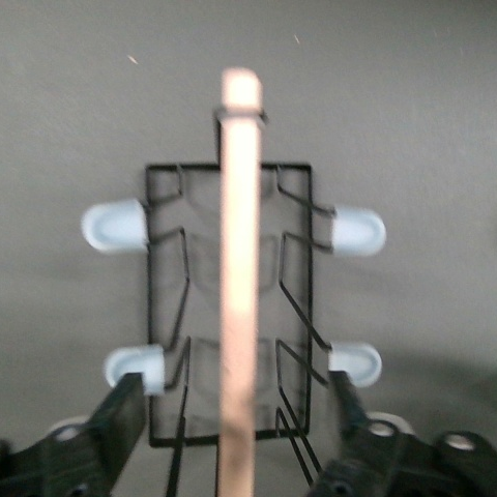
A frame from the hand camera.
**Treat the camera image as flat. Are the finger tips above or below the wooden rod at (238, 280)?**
below

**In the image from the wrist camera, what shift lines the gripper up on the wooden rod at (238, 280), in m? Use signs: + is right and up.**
[0.001, 0.051]

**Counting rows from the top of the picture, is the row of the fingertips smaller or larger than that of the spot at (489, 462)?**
smaller

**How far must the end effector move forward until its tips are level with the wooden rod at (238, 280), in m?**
0.006

